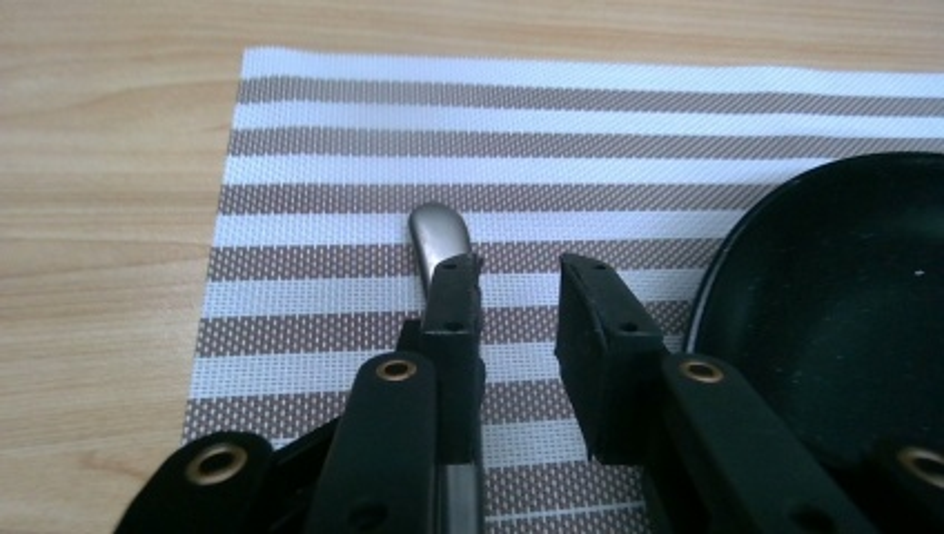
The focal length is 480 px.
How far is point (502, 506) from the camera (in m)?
0.123
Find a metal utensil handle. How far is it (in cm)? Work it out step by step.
Position in the image: (437, 236)
Endpoints: (414, 249), (468, 233)
Span in pixels = √((468 - 414)² + (249 - 233)²) = 56 px
Physical span ≈ 1.7 cm
Depth = focal length × physical span / span in pixels = 480 × 1.7 / 56 = 14.6 cm
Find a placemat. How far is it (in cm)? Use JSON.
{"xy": [335, 167], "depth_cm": 16.0}
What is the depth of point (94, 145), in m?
0.154
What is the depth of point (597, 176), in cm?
17.1
